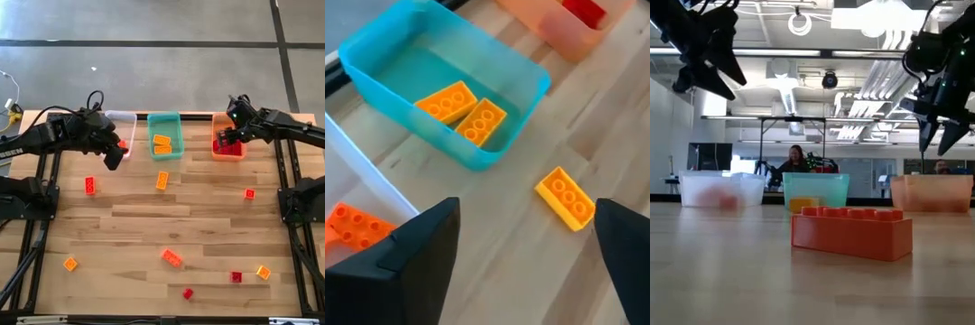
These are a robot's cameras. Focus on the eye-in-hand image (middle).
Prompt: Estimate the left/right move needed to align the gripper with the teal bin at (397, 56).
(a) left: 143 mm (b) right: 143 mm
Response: (a) left: 143 mm

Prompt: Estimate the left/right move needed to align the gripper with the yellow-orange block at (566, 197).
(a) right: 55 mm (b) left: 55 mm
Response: (a) right: 55 mm

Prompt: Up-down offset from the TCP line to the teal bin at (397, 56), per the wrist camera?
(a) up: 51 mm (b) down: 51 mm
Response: (a) up: 51 mm

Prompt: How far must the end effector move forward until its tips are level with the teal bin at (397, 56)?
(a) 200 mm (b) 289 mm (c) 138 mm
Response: (b) 289 mm

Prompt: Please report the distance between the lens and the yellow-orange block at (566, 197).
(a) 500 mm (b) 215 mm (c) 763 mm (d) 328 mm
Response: (d) 328 mm

